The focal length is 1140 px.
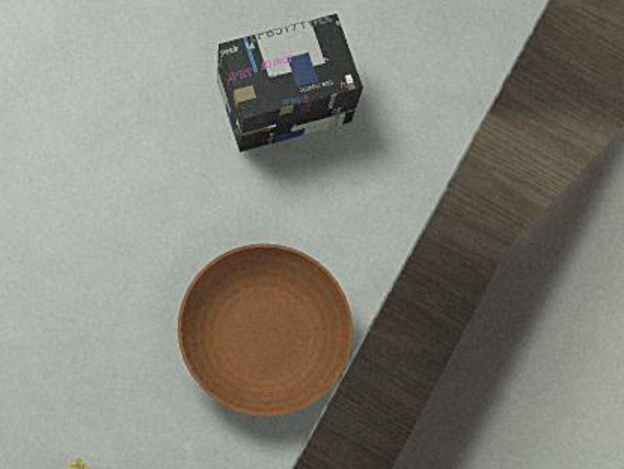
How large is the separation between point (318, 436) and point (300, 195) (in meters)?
0.873

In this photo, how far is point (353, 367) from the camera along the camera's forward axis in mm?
1851

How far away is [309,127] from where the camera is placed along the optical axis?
40.08 inches

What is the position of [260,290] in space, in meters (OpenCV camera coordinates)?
(-0.045, 0.048, 0.983)

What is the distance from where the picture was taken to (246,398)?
942 mm

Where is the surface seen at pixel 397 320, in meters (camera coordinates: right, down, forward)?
(0.139, 0.141, 1.881)

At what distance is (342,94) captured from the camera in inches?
38.06

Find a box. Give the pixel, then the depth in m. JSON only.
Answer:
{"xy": [288, 82], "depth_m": 0.961}

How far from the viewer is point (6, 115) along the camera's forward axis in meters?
1.011

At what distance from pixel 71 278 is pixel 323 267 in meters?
0.217

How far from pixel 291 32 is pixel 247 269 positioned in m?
0.205

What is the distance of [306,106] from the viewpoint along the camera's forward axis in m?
0.967

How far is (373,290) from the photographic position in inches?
39.28

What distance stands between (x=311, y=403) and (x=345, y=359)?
0.153 ft

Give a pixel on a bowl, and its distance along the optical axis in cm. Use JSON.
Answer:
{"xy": [264, 329], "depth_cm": 97.4}

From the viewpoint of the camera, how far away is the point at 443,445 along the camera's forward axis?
4.627 ft
